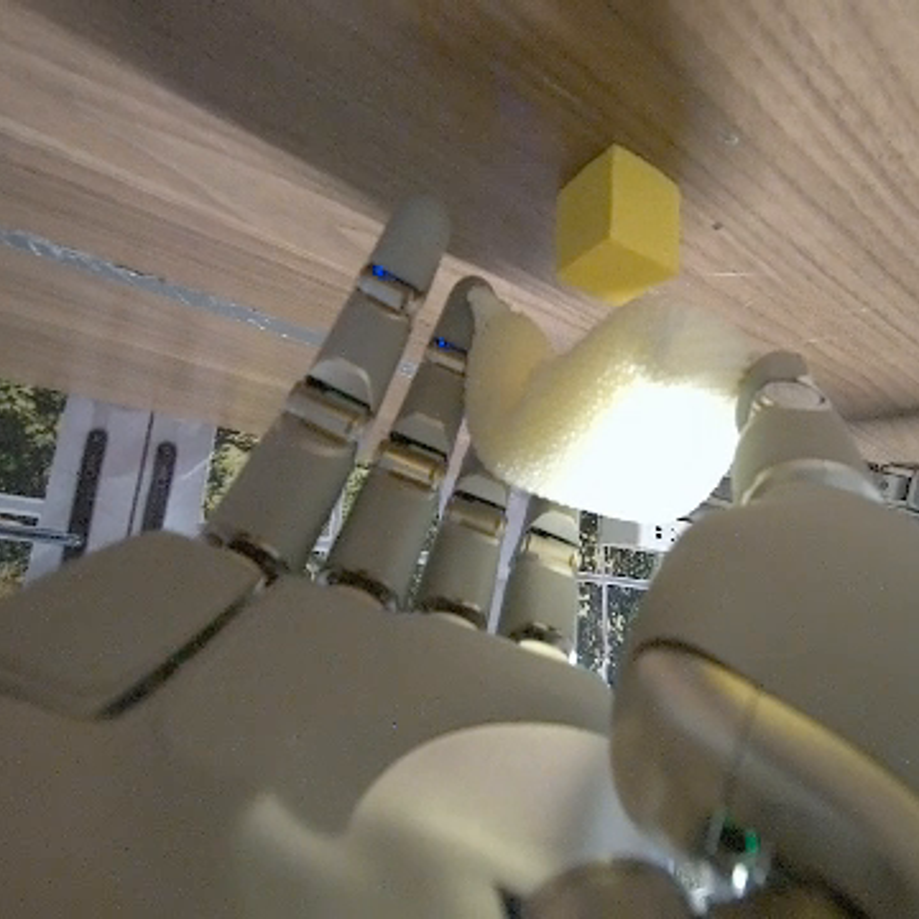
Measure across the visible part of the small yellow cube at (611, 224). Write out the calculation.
Physical span ≈ 3.3 cm
Opposite edges: (557, 224), (680, 224)
Apparent span = 680 − 557 = 123 px
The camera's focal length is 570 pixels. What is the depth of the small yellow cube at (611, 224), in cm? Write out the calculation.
Distance = focal length × physical span ÷ apparent span = 570 × 3.3 ÷ 123 = 15.3 cm
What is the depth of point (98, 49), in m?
0.13
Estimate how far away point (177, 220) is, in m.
0.19
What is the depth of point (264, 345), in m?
0.30
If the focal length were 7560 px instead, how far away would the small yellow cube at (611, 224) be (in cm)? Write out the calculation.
Distance = focal length × physical span ÷ apparent span = 7560 × 3.3 ÷ 123 = 202.8 cm
